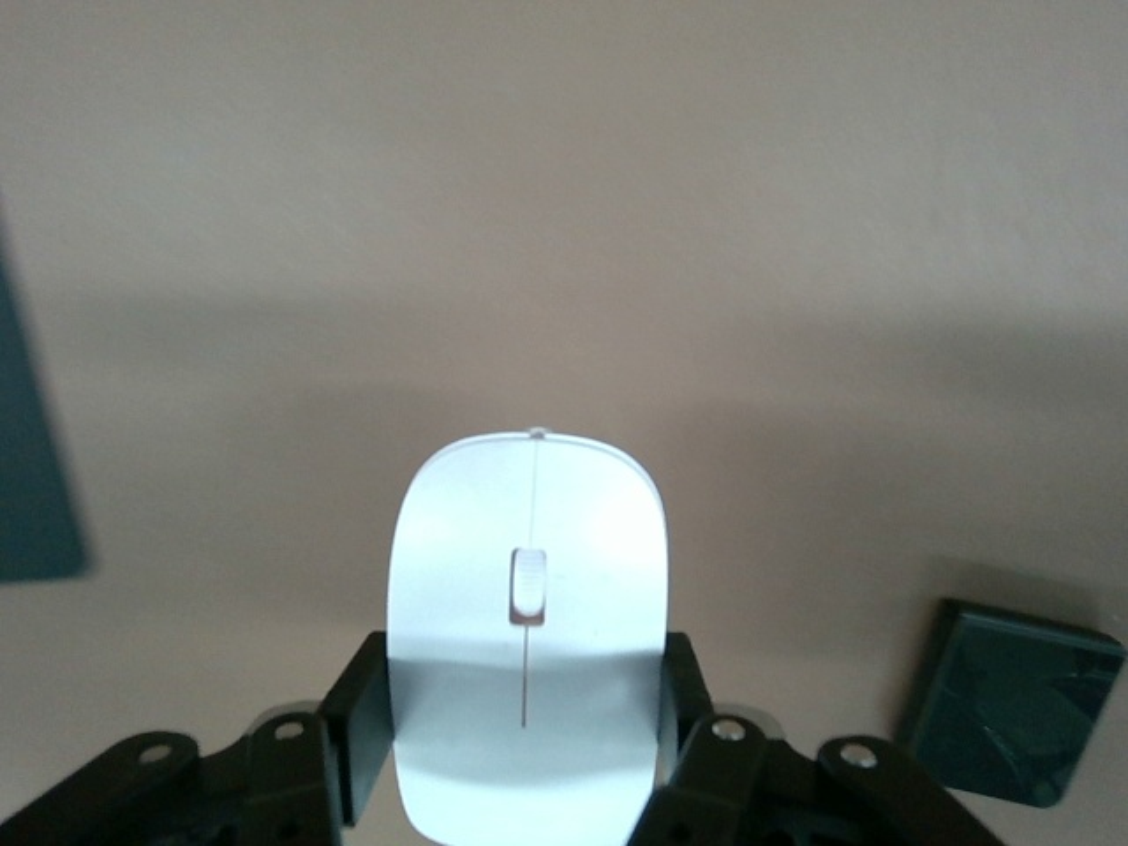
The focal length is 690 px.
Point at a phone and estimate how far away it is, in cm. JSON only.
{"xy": [1012, 702], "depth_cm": 29.4}
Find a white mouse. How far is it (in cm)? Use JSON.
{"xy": [531, 598], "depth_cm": 13.5}
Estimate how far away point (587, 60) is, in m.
0.260
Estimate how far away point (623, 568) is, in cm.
13.4
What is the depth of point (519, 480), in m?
0.133
